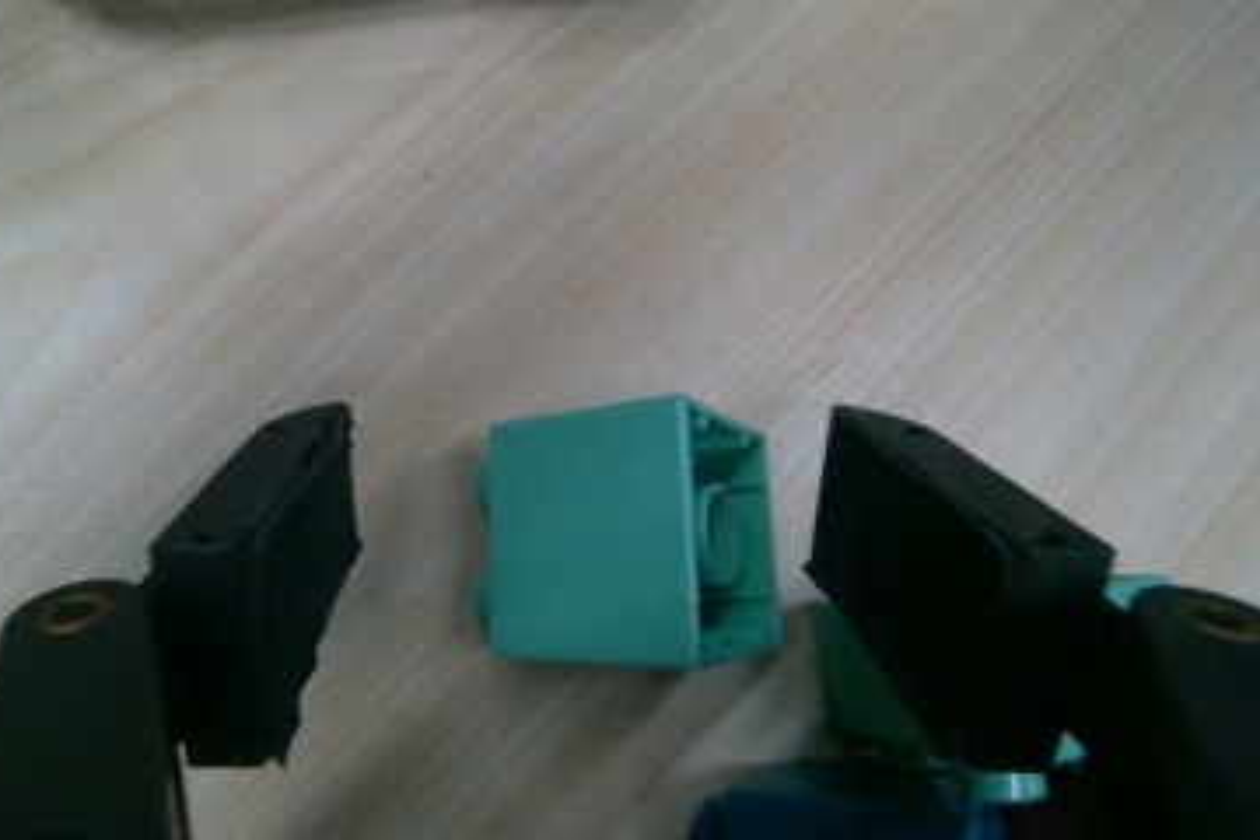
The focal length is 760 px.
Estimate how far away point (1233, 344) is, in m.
0.140
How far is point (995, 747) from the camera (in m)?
0.069
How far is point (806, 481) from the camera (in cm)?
12.4
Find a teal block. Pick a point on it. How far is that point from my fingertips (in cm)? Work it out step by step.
Where the fingertips would meet: pixel (585, 470), depth ≈ 11.4 cm
Teal block: pixel (621, 488), depth ≈ 8.2 cm
Forward = object depth - fingertip depth = 8.2 - 11.4 = -3.2 cm
Right of the fingertips ≈ 0.1 cm
Down from the fingertips ≈ 0.0 cm
Total distance = √(forward² + right² + down²) = √((-3.2)² + 0.1² + 0.0²) = 3.2 cm
